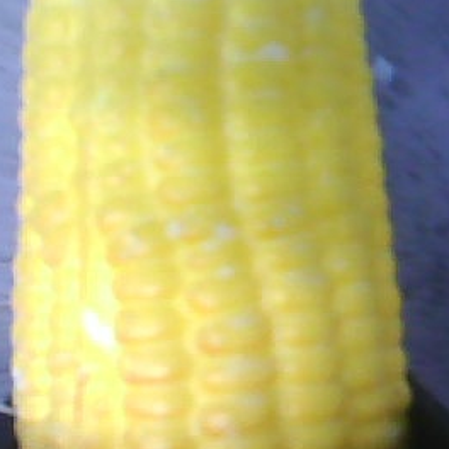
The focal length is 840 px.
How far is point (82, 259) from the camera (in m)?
0.084
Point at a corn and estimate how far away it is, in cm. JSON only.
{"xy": [213, 397], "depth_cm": 7.8}
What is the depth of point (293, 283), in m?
0.082
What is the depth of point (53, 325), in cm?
8.6
